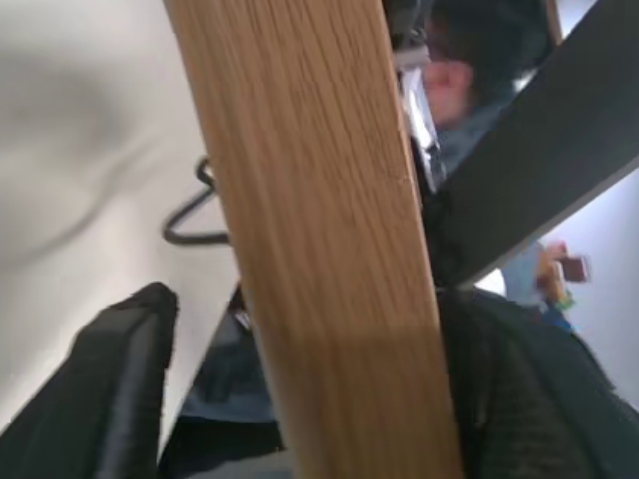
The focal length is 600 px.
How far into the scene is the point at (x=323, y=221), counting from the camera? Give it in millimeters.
87 mm
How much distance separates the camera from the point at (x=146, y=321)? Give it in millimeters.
93 mm
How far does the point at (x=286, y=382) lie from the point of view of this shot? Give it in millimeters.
89 mm
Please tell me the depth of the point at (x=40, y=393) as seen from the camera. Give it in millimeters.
70 mm
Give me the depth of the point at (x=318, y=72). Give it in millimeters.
85 mm
